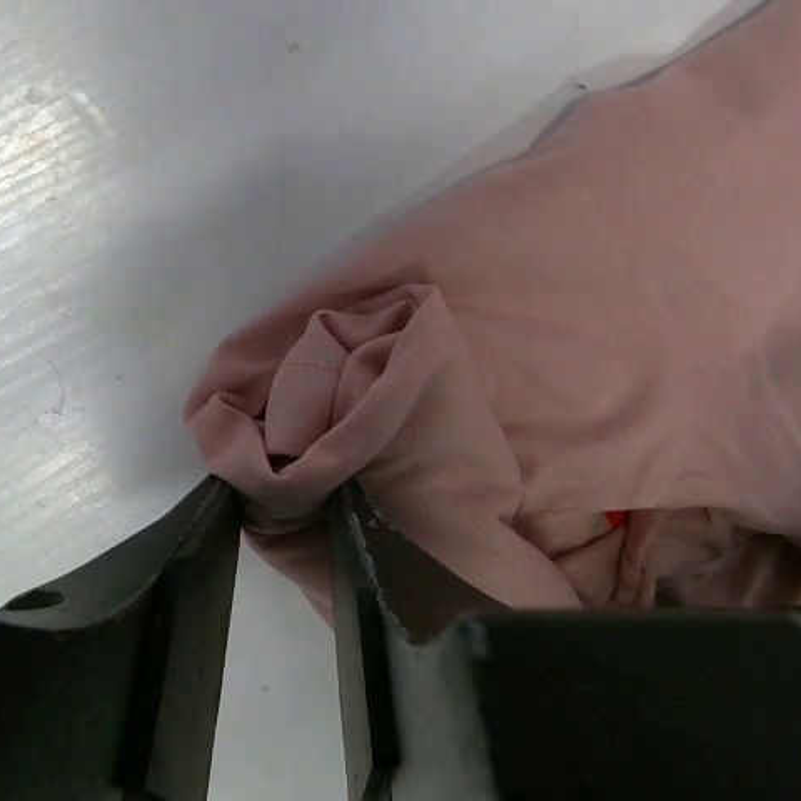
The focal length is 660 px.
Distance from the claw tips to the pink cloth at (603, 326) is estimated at eight centimetres.
